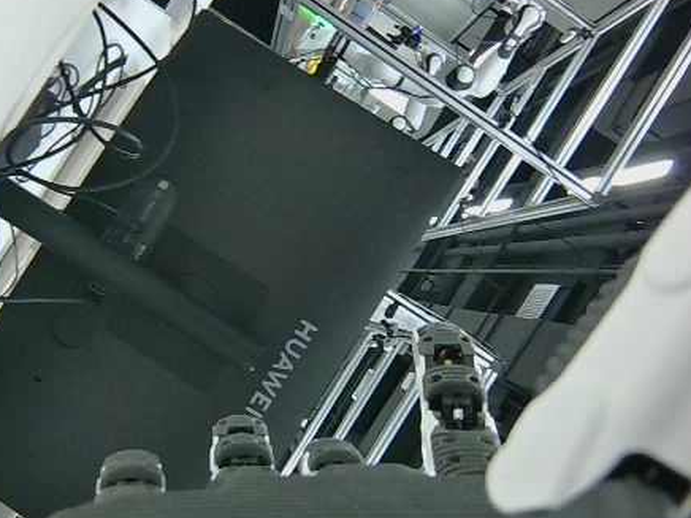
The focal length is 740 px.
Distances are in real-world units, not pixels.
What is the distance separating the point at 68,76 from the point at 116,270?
0.180m

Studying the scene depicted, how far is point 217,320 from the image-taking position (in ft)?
2.124

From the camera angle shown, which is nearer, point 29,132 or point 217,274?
point 29,132

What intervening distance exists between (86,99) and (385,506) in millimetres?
695

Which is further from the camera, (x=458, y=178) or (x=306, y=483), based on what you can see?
(x=458, y=178)

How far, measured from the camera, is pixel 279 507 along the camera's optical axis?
0.099 meters

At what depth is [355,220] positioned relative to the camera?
0.727m

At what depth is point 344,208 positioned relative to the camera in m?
0.727

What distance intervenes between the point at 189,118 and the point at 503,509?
2.251 ft

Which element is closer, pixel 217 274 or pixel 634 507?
pixel 634 507

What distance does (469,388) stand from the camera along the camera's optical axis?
217 mm

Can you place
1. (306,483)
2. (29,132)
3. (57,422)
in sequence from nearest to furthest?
(306,483) → (29,132) → (57,422)

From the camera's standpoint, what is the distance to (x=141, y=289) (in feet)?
2.081

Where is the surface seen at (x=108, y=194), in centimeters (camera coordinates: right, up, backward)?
(-23.5, 6.5, -71.6)

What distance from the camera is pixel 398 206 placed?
0.733m

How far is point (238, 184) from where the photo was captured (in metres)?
0.725

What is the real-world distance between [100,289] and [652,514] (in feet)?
2.231

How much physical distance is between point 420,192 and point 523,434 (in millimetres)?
649

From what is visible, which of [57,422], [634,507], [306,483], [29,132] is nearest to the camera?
[634,507]

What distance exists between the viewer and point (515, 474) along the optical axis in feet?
0.304

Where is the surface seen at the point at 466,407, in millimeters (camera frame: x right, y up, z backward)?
(34, -42, -208)

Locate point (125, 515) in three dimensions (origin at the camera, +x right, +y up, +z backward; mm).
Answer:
(-30, -35, -96)
